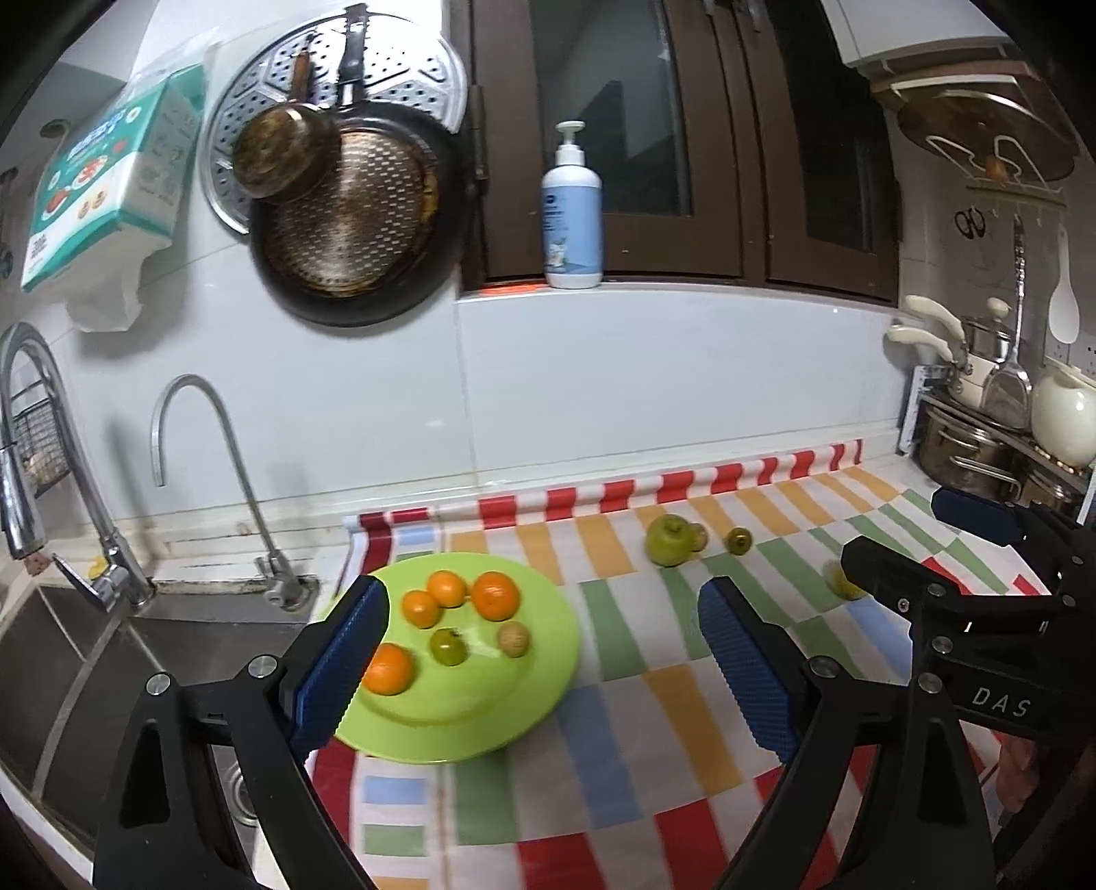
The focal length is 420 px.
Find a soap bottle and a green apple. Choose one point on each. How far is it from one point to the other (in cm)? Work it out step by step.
Soap bottle: pixel (573, 213), depth ≈ 36.4 cm
Green apple: pixel (670, 541), depth ≈ 36.7 cm
Offset in the image plane ≈ 33.2 cm
Depth offset = 36.7 − 36.4 = 0.3 cm
Straight-line distance = √(offset in the image plane² + depth offset²) = √(33.2² + 0.3²) = 33.2 cm
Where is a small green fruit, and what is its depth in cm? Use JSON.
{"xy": [738, 541], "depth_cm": 38.5}
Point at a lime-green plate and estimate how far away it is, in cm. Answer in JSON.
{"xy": [480, 713], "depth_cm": 24.6}
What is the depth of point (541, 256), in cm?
43.5
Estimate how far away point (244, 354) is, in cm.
35.4
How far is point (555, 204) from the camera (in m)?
0.363
